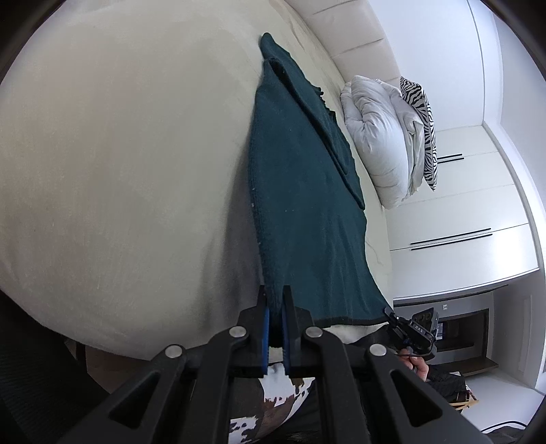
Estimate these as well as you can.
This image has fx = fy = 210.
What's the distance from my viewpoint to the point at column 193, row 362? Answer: 6.2 cm
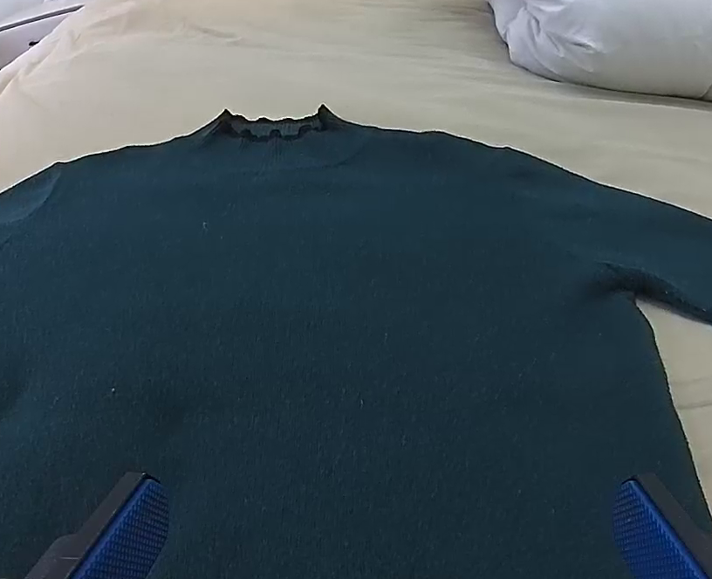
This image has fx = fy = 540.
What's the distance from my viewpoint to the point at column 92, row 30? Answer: 80.0 cm
